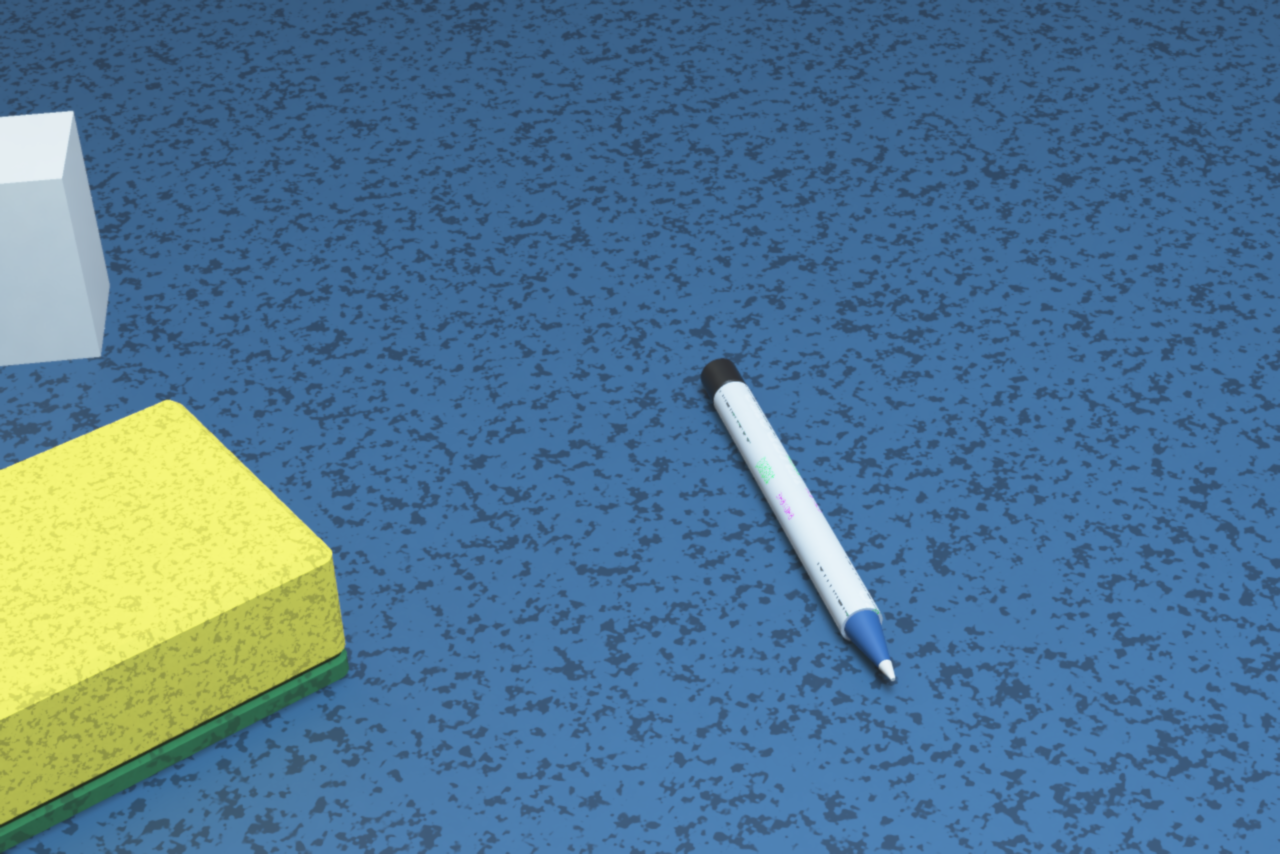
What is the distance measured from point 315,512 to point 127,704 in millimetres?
90

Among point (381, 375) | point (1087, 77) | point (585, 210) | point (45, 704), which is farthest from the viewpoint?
point (1087, 77)

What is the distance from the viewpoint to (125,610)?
426 mm

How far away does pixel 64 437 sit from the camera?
529mm

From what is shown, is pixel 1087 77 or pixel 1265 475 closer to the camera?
pixel 1265 475

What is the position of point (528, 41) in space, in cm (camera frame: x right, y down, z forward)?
(-3.5, -12.1, 68.6)

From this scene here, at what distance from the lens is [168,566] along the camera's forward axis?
437 millimetres

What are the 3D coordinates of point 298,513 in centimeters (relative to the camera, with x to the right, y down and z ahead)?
(-7.8, 2.0, 50.3)

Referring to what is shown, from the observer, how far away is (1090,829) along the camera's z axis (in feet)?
1.38

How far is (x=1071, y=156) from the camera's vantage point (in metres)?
0.62

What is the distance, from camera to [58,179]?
1.720 ft

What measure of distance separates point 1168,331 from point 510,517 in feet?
0.58

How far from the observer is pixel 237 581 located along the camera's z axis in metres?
0.43

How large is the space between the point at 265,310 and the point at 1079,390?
8.21 inches

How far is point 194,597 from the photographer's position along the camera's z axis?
429 mm

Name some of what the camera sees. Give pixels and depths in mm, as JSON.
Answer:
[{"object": "pen", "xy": [797, 512], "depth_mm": 484}]

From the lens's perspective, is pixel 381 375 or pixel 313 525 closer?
pixel 313 525

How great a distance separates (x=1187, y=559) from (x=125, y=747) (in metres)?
0.23
